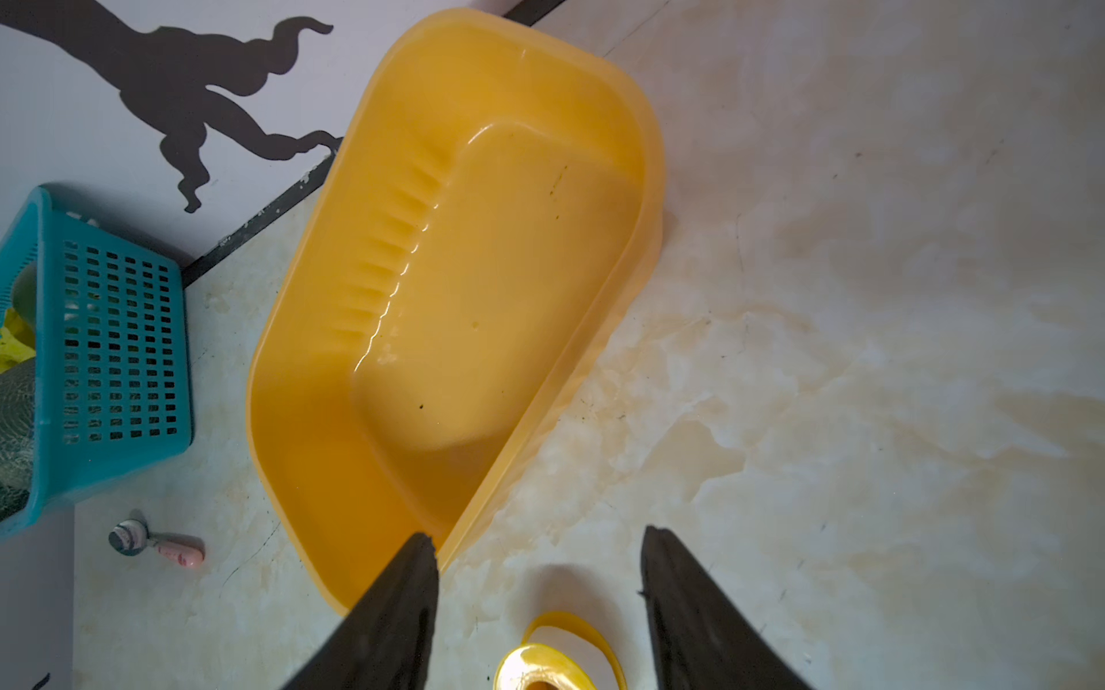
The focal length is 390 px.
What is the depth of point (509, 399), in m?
0.22
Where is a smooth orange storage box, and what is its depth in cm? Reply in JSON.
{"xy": [477, 255], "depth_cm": 23.5}
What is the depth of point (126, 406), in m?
0.34
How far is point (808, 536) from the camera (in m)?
0.15
